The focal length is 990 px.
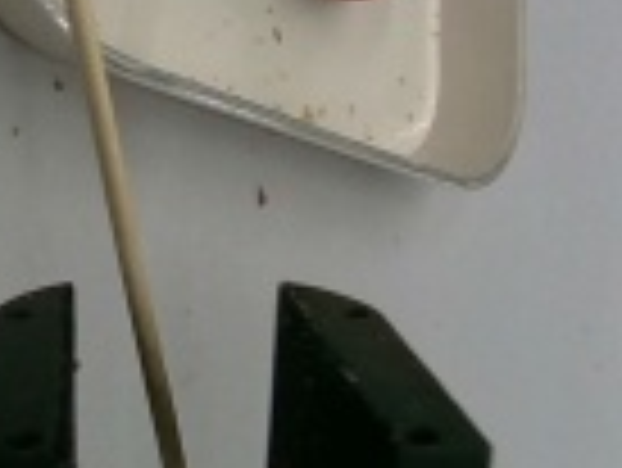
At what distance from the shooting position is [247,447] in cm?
17.9

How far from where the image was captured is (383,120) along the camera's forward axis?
0.22m

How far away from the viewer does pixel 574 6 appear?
316 mm

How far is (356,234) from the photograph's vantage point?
21.4 centimetres

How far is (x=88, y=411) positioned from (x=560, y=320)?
0.576 ft

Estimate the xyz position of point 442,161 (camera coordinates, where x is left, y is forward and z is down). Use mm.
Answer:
(-27, 227, -15)

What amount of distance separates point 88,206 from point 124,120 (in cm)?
1.7

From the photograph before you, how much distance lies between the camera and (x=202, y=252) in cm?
17.4

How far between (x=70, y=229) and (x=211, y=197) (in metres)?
0.03

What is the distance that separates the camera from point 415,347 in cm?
23.0

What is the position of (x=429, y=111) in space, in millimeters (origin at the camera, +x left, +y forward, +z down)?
(-25, 236, -27)

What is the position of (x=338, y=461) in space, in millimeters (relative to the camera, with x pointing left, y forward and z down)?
(-2, 86, 19)

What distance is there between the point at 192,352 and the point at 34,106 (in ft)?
0.17

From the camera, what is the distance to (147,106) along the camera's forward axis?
0.17 m

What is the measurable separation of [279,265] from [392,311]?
0.04m

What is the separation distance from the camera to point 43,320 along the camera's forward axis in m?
0.09

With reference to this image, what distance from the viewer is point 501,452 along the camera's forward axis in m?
0.26

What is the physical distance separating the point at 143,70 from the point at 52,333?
0.06 m
